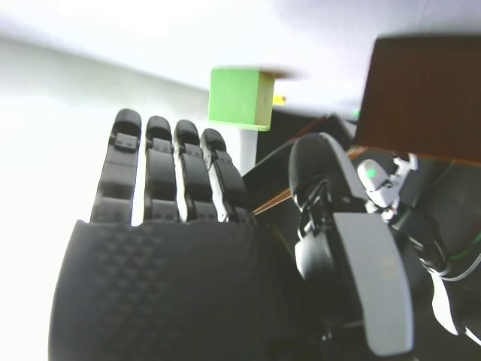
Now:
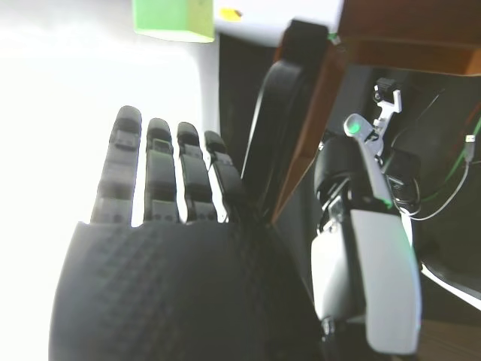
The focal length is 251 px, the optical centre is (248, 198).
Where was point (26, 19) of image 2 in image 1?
[111, 100]
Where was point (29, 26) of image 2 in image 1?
[112, 106]
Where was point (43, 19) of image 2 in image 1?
[124, 101]
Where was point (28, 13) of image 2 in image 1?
[114, 96]
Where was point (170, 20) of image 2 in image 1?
[240, 116]
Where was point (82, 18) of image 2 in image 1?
[153, 99]
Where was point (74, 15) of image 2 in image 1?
[147, 97]
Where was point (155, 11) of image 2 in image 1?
[228, 108]
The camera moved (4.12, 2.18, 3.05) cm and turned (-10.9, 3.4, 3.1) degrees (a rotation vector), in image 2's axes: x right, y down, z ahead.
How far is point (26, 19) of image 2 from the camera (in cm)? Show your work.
Same point in image 1: (111, 100)
Lens distortion: too large to triangulate
Depth by eye ≈ 30.1 cm
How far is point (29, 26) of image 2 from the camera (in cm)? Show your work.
Same point in image 1: (112, 106)
Lens distortion: too large to triangulate
Depth by eye ≈ 30.6 cm
